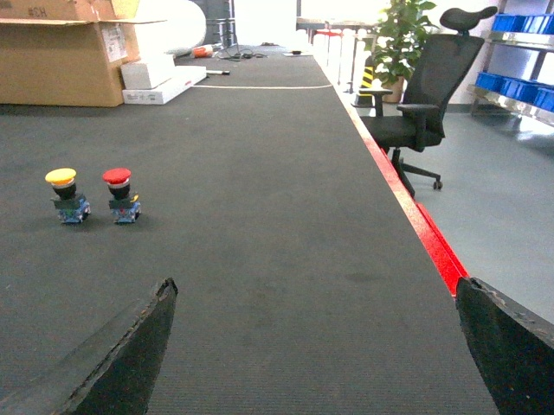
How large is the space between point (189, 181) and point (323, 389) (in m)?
0.472

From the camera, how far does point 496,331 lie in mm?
82

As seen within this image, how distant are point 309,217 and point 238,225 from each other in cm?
11.4

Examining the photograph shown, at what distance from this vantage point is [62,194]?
0.499 metres

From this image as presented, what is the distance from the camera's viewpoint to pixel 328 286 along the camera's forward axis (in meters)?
0.415

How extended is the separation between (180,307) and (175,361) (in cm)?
6.8

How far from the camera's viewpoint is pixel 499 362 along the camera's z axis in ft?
0.276

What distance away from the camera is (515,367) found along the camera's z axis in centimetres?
7.8

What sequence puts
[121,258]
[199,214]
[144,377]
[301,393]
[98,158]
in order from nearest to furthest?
[144,377] < [301,393] < [121,258] < [199,214] < [98,158]

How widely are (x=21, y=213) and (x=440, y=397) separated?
624mm

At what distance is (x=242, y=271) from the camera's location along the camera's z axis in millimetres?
436

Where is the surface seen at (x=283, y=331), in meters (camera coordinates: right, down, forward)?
(0.001, 0.119, 0.357)

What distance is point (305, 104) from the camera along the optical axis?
3.866 feet

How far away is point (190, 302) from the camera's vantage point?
389 millimetres

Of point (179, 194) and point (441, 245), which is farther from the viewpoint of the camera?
point (179, 194)

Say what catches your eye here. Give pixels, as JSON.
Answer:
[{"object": "rack", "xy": [519, 39]}, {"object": "office chair", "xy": [424, 103]}]

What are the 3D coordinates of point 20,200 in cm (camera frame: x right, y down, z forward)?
(-44.2, -2.6, 58.5)
